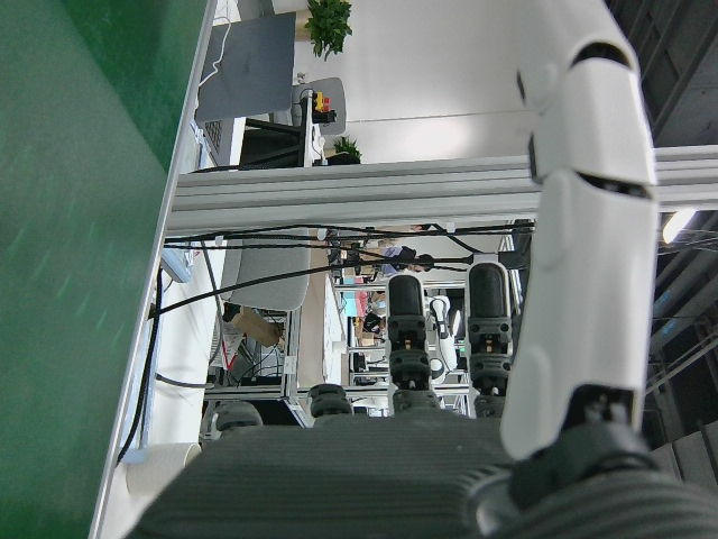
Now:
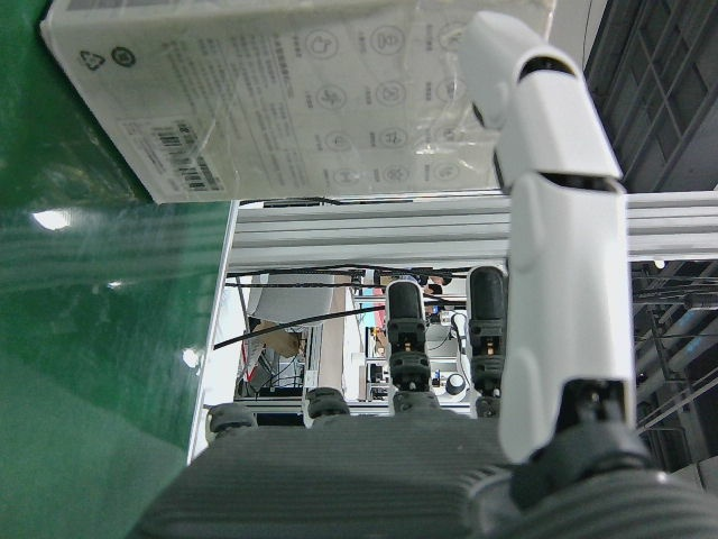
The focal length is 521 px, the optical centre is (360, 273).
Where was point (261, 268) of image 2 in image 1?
[216, 231]
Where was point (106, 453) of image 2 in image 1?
[26, 356]
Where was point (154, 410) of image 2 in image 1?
[83, 330]
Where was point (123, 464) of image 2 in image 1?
[48, 372]
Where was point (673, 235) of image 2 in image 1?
hidden
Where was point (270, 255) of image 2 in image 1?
[225, 217]
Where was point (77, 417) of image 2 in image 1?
out of view
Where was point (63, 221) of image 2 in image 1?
out of view
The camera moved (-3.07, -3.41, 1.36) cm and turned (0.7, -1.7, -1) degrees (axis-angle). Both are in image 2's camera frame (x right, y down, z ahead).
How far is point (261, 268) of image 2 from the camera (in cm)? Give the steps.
Match in image 1: (216, 231)
Lens distortion: small
Corrected for the turn = (216, 231) rotated by (-0.7, 1.7, 1) degrees = (233, 235)
Disparity in y = 235 - 268 = -33 px
Pixels from centre = 235 - 273 = -38 px
Depth = (focal length × move down - pixels from centre × move ahead) / disparity = (521 × (-3.41) - (-38) × 1.36) / (-33) = (-1776.61 - (-51.68)) / (-33) = -1724.93 / (-33) = 52.3 cm
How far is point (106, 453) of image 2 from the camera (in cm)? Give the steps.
Match in image 1: (26, 356)
Lens distortion: small
Corrected for the turn = (26, 356) rotated by (-0.7, 1.7, 1) degrees = (45, 355)
Disparity in y = 355 - 453 = -98 px
Pixels from centre = 355 - 273 = 82 px
Depth = (focal length × move down - pixels from centre × move ahead) / disparity = (521 × (-3.41) - 82 × 1.36) / (-98) = (-1776.61 - 111.52) / (-98) = -1888.13 / (-98) = 19.3 cm
